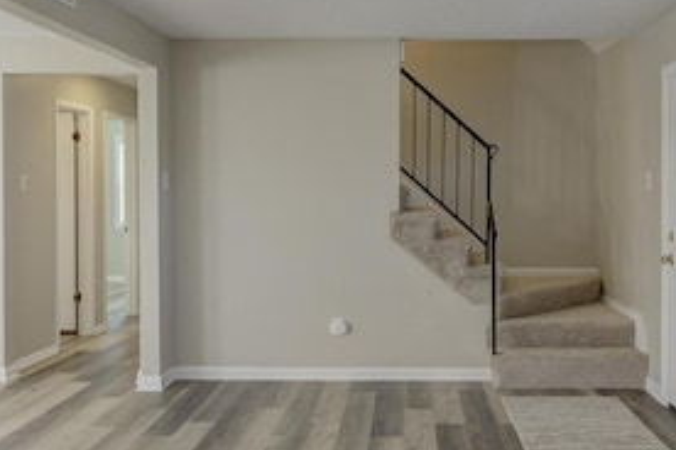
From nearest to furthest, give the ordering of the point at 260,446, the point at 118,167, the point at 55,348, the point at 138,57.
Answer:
the point at 260,446, the point at 138,57, the point at 55,348, the point at 118,167

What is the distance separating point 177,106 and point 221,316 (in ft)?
5.17

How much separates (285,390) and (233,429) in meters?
0.83

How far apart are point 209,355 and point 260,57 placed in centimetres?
222

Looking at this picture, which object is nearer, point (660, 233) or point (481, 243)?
point (660, 233)

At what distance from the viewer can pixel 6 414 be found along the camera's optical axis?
4.93 m

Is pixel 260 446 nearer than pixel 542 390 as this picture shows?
Yes

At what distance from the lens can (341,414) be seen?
4.63 meters

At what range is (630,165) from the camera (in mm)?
5056

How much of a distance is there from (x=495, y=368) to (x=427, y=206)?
4.90ft

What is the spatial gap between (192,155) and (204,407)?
5.88 ft

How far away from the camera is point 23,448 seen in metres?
4.27

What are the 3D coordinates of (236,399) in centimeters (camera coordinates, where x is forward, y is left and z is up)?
(503, 63, -114)

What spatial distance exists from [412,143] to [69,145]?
3206 millimetres

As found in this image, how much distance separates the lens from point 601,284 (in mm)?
5915

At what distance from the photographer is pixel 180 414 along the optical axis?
4767 millimetres

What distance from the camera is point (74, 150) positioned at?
7218 millimetres

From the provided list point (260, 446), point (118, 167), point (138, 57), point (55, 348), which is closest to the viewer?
point (260, 446)

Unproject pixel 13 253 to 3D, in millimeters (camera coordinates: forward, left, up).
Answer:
(5755, 2322, -181)

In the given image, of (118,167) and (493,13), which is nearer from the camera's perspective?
(493,13)

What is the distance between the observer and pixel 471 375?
17.3 feet

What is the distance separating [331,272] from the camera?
5.39 meters

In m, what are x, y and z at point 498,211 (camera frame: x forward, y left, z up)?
(6.63, -1.52, 0.13)
